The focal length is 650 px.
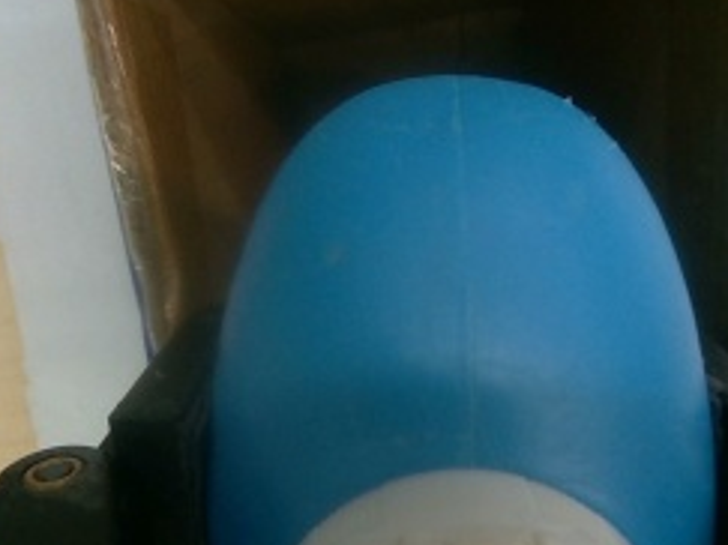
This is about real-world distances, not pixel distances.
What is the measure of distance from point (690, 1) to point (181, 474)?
0.109 m

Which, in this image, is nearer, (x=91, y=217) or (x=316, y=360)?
(x=316, y=360)

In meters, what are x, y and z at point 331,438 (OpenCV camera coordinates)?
(-0.003, 0.018, 0.068)

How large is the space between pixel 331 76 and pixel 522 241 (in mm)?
198

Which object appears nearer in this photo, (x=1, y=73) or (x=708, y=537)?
(x=708, y=537)

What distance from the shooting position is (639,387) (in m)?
0.070

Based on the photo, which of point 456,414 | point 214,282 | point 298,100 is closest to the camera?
point 456,414

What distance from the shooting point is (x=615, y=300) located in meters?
0.073

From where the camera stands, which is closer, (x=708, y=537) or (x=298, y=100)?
(x=708, y=537)

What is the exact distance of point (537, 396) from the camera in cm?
6.7

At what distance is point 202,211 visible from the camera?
12.8 centimetres

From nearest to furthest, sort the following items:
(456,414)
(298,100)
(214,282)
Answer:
(456,414), (214,282), (298,100)

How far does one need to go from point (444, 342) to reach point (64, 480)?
42 mm

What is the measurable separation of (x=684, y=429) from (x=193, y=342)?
64mm

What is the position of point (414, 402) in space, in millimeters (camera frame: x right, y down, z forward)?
(5, 13, 67)

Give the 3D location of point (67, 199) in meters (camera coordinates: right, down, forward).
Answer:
(-0.125, -0.031, 0.275)

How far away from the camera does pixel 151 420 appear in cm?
7.0

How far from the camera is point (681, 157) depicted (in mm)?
117

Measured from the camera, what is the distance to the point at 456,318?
0.070m

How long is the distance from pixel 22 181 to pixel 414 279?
0.843 feet

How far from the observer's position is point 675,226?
0.110 m

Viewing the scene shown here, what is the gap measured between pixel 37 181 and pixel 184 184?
18.9 cm

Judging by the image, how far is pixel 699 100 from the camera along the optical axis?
0.361ft
